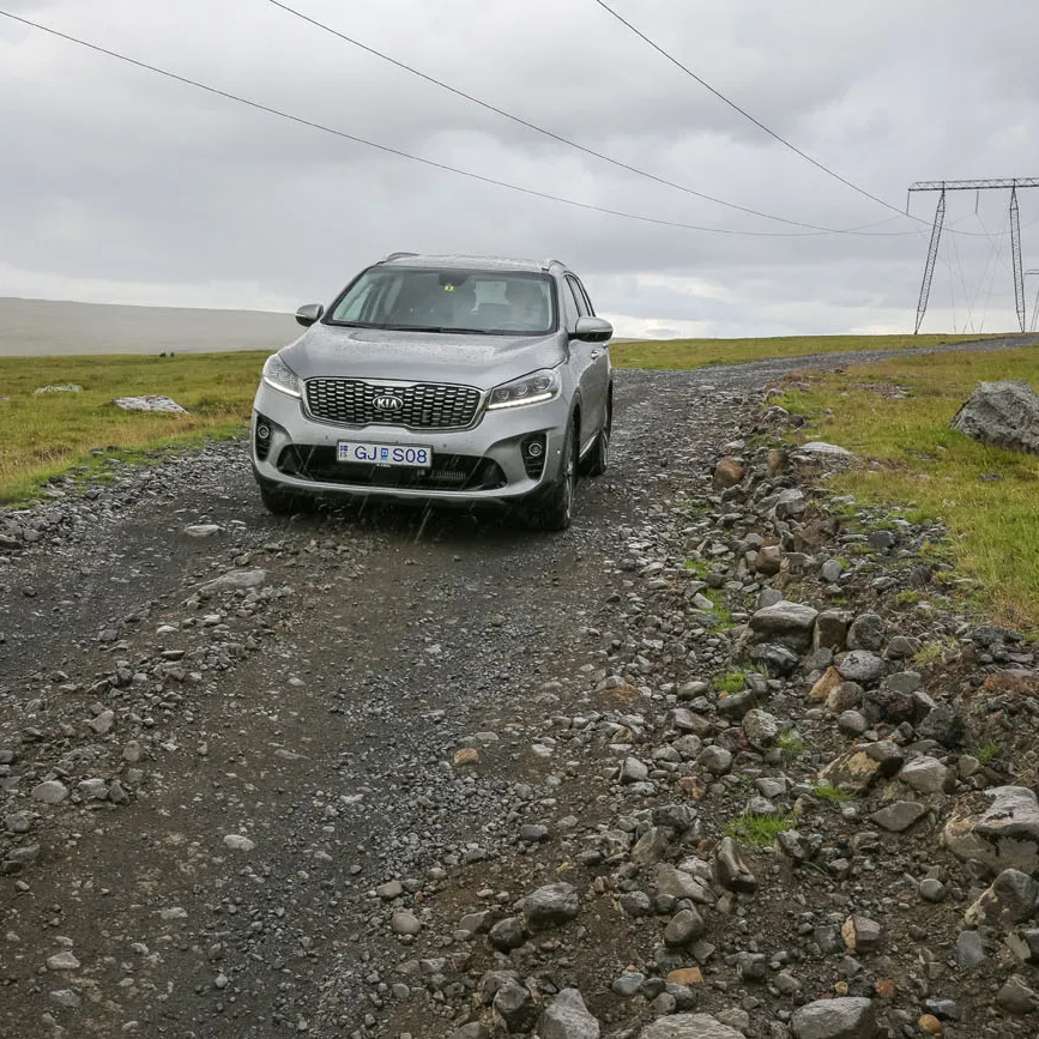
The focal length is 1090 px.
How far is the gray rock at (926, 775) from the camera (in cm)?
497.3
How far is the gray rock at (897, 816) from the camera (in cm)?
480.1
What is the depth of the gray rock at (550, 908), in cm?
435.2
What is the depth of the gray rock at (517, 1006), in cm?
381.8
